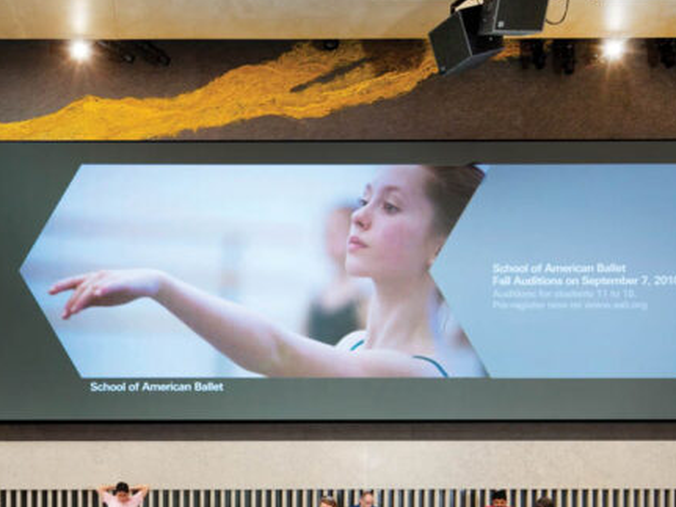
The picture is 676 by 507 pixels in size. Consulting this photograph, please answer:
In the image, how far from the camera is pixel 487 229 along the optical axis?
473 inches

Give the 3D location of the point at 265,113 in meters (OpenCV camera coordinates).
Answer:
(-0.92, -1.75, 12.13)

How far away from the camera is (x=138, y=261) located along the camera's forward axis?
11778 mm

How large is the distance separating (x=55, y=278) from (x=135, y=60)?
2.94 m

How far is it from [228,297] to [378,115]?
298cm

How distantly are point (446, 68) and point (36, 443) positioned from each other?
21.6 feet

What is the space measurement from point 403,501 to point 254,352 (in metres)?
2.63

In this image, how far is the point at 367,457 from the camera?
11.7 m

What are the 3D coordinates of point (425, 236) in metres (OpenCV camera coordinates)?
(1.09, -0.20, 11.96)

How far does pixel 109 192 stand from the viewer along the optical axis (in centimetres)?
1180

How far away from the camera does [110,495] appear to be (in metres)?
10.8

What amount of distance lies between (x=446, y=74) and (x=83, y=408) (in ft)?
19.1

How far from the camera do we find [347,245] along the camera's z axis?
39.1 feet

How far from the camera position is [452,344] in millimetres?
11803

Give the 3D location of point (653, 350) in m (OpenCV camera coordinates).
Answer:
(3.92, 1.22, 11.90)

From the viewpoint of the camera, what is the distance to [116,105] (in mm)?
12063

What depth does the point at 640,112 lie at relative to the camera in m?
12.4

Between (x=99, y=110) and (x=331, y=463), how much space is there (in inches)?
209
